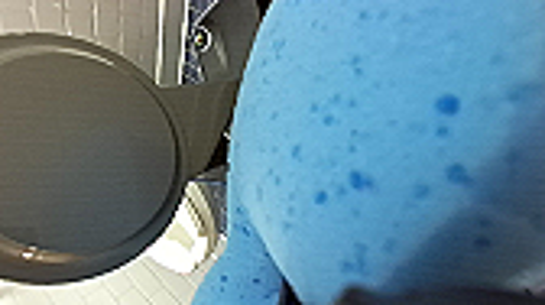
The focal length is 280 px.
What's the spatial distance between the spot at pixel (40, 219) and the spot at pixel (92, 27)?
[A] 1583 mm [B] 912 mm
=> B
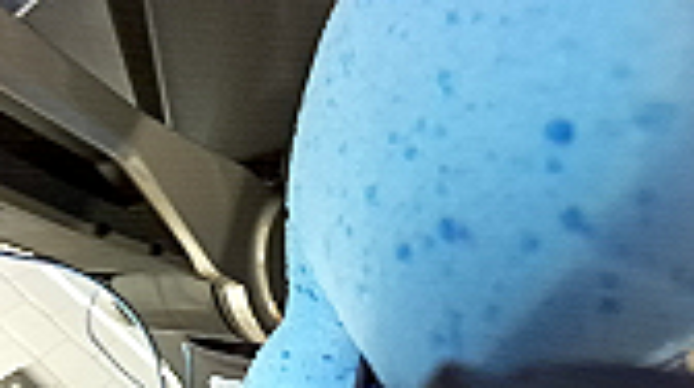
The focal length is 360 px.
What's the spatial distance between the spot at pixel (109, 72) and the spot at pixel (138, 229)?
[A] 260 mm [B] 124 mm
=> A
